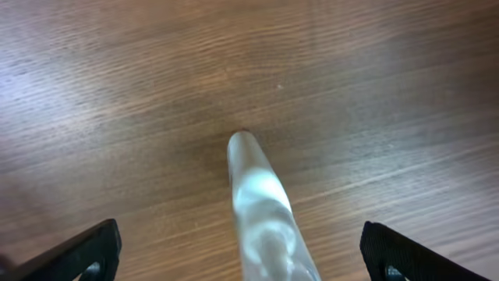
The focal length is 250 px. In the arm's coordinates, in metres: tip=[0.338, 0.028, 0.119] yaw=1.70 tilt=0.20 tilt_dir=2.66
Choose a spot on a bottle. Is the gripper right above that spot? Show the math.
Bottle: at (276, 260)
Spot straight below the gripper: (239, 192)
Gap right in the image ≈ 0.013 m
Gap up in the image ≈ -0.017 m
Image right, in the arm's axes = (cos(yaw), sin(yaw)) = (cos(1.70), sin(1.70)) = (-0.129, 0.992)
Image up, in the arm's axes = (-sin(yaw), cos(yaw)) = (-0.992, -0.129)
Move = gap right · image right + gap up · image up = 0.013 · (-0.129, 0.992) + (-0.017) · (-0.992, -0.129) = (0.015, 0.015) m
Target = tip + move = (0.338, 0.028) + (0.015, 0.015) = (0.353, 0.043) m
Distance to move = √(0.015² + 0.015²) = 0.021 m
Lined up (within 0.02 m)? 0.021 ≥ 0.02, so no
